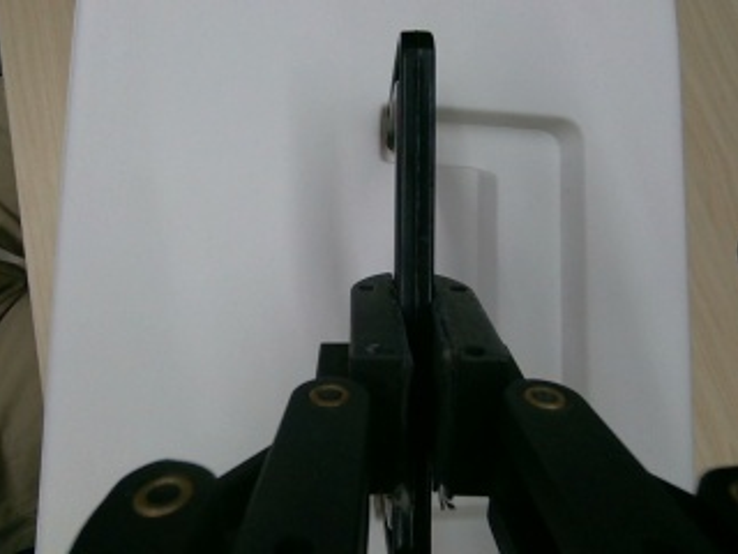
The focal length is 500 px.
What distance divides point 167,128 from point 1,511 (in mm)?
382

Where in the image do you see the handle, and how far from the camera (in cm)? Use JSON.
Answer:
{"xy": [416, 148], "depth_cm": 8.9}

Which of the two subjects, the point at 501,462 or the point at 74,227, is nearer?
the point at 501,462

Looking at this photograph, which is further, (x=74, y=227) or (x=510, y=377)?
(x=74, y=227)

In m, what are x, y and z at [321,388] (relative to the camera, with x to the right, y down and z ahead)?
(-0.007, 0.016, 0.073)

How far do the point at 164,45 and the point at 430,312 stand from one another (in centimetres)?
14.4

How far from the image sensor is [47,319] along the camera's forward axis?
1.015 feet

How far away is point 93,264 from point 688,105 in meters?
0.449

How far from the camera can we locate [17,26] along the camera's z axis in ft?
1.158

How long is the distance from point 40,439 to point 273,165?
1.114ft

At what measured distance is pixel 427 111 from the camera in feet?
0.291

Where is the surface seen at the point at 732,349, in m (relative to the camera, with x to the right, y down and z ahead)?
(0.263, 0.053, 0.368)

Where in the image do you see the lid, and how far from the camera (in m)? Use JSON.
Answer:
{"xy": [215, 231], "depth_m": 0.170}

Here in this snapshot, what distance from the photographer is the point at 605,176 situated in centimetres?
17.3

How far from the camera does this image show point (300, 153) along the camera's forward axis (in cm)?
17.3

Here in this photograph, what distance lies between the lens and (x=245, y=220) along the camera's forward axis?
17.0 centimetres

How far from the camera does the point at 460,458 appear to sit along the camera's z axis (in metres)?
0.076

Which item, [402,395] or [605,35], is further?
[605,35]

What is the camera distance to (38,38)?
0.353 meters
